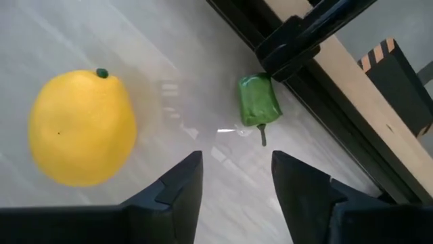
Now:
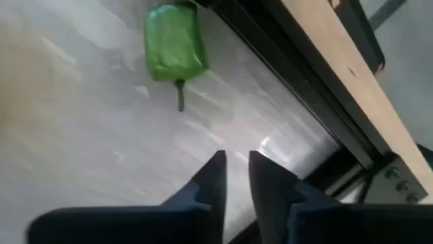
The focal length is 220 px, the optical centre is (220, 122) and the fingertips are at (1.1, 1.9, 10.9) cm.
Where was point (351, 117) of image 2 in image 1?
[390, 166]
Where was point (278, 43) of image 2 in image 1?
[327, 104]
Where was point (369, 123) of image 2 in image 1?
[408, 173]
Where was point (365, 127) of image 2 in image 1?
[404, 176]
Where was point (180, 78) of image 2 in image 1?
[262, 123]
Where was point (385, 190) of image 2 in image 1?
out of view
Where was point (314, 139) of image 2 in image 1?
[358, 183]
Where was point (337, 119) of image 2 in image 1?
[377, 167]
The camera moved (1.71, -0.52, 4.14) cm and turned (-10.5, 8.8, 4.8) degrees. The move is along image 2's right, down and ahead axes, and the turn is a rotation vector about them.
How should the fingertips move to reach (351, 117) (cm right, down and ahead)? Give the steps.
Same point in image 1: (390, 166)
Lens distortion: small
With the camera's turn undone = (390, 166) rotated by (10.5, -8.8, -4.8) degrees = (341, 111)
Shift in x = 341 - 351 = -10 px
Pixels from centre = 341 - 220 = 121 px
Depth = (focal length · move right - pixels from centre · move ahead) / shift = (220 · 1.71 - 121 · 4.14) / (-10) = (376.2 - 500.94) / (-10) = -124.74 / (-10) = 12.5 cm
Right of the camera = (x - centre x) · depth / focal length = (351 - 220) · 12.5 / 220 = 7.4 cm
Down from the camera = (y - centre y) · depth / focal length = (117 - 122) · 12.5 / 220 = -0.3 cm
From the fingertips = (right, down, depth) - fingertips = (7.4, -0.3, 12.5) - (1.1, 1.9, 10.9) = (6.3, -2.2, 1.6) cm
Would closing now pinch that exact spot? no
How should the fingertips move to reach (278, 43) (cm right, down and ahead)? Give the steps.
Same point in image 1: (327, 104)
Lens distortion: small, but the shift is too small to rely on once the turn is undone
Depth ≈ 10.1 cm
Right of the camera = (x - centre x) · depth / focal length = (278 - 220) · 10.1 / 220 = 2.7 cm
Down from the camera = (y - centre y) · depth / focal length = (43 - 122) · 10.1 / 220 = -3.6 cm
From the fingertips = (right, down, depth) - fingertips = (2.7, -3.6, 10.1) - (1.1, 1.9, 10.9) = (1.6, -5.5, -0.8) cm
Would closing now pinch that exact spot? no
